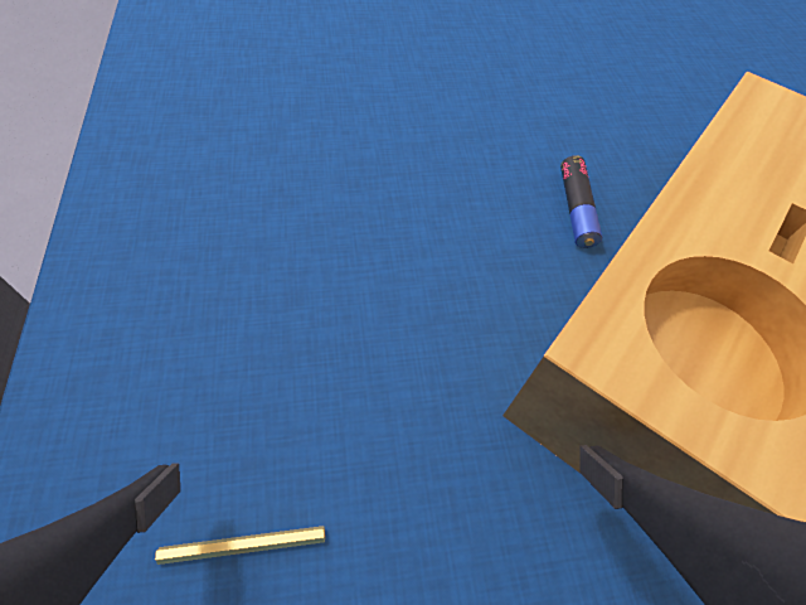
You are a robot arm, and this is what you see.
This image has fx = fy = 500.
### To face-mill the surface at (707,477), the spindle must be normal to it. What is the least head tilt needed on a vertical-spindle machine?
Approximately 90 deg

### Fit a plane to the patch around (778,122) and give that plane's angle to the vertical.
Approximately 90 deg

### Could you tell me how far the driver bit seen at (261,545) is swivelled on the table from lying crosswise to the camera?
Approximately 7 deg

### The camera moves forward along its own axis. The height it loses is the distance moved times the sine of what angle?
Approximately 58 deg

